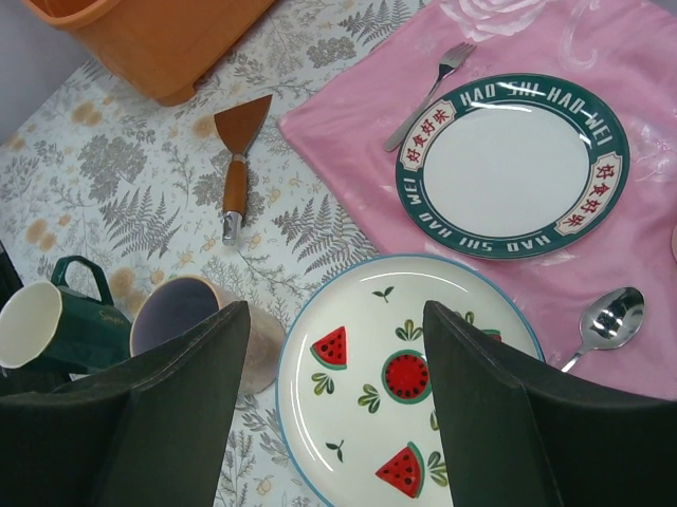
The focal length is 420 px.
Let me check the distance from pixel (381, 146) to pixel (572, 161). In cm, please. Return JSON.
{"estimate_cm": 19}
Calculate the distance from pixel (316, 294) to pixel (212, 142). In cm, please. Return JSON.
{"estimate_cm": 31}
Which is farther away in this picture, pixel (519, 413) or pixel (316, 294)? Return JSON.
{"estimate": "pixel (316, 294)"}
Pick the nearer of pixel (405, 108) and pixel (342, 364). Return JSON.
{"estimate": "pixel (342, 364)"}
